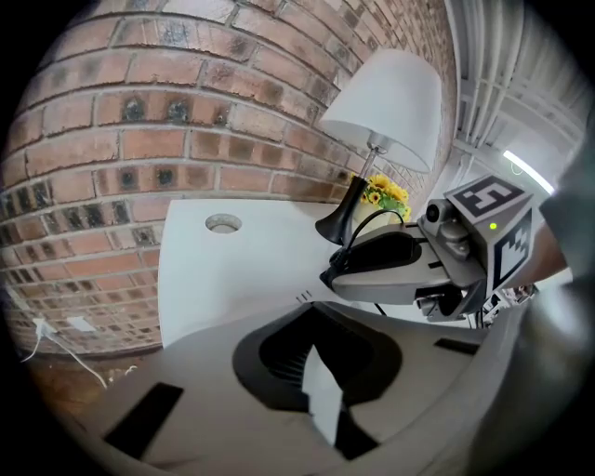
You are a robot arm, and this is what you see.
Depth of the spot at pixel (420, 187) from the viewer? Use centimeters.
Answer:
It's 141 centimeters away.
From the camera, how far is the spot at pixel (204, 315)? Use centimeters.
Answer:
I'd say 10 centimeters.
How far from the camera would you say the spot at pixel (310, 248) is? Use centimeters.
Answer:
Around 24 centimeters.
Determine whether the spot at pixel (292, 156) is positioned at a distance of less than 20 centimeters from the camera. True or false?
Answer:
False
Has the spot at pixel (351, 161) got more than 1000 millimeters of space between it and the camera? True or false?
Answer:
False
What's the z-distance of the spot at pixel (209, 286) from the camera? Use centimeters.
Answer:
Roughly 12 centimeters from the viewpoint.
